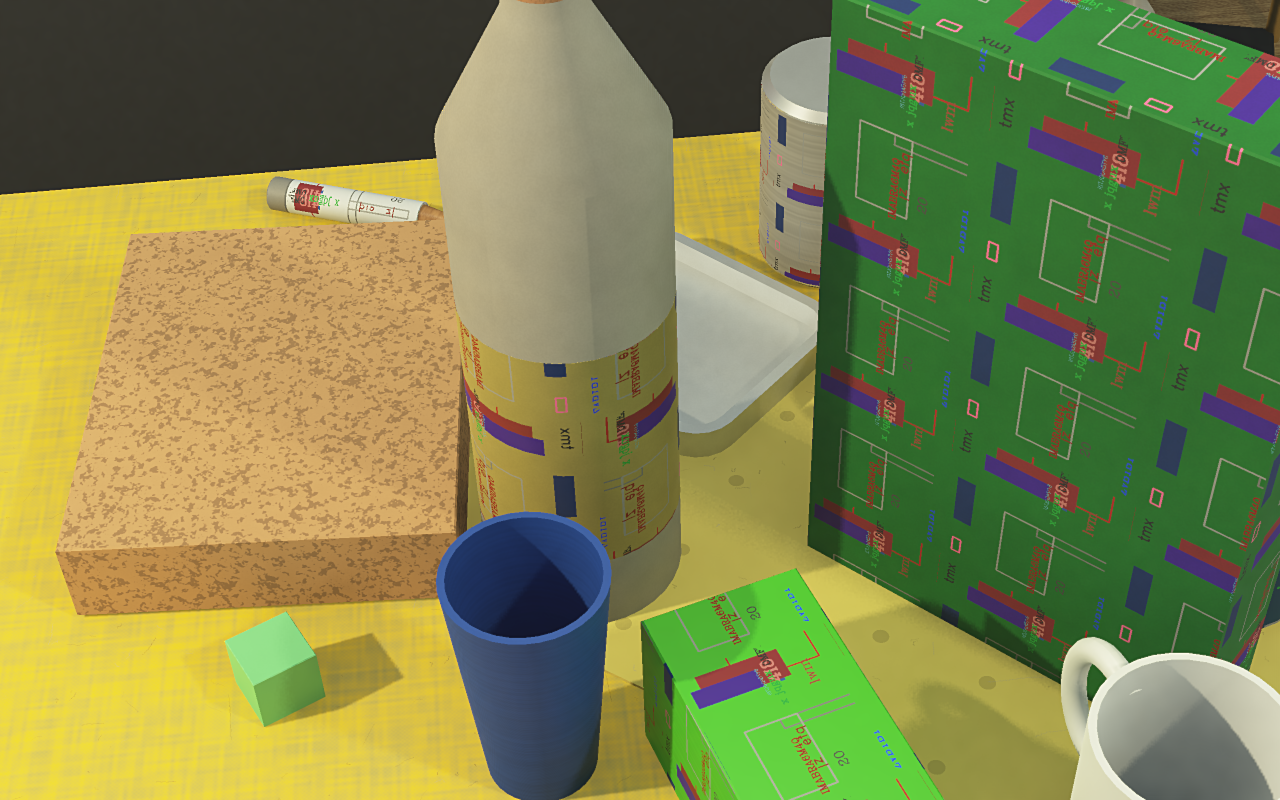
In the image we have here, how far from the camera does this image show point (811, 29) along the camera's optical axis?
1.349 m

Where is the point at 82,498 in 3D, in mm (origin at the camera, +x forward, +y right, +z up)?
(851, -243, -43)

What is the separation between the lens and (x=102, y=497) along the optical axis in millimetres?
851

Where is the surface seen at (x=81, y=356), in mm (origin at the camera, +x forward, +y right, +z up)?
(985, -282, 22)

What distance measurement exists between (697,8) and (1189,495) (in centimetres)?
71.0

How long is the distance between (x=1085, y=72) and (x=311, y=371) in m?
0.412

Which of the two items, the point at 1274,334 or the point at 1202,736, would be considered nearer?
the point at 1274,334

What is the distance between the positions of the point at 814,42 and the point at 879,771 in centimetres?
41.7

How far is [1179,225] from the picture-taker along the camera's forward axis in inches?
25.13

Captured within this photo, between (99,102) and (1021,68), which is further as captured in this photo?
(99,102)

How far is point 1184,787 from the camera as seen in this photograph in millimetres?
754

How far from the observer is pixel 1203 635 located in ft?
2.436

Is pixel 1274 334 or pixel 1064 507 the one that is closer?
pixel 1274 334

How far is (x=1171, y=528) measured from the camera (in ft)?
2.365

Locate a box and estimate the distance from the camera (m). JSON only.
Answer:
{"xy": [272, 423], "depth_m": 0.881}

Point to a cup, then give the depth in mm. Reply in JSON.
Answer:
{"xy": [538, 676], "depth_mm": 715}

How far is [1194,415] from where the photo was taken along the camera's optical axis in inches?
26.83

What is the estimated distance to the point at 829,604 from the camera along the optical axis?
85.2cm

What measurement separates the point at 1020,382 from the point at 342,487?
0.991 feet
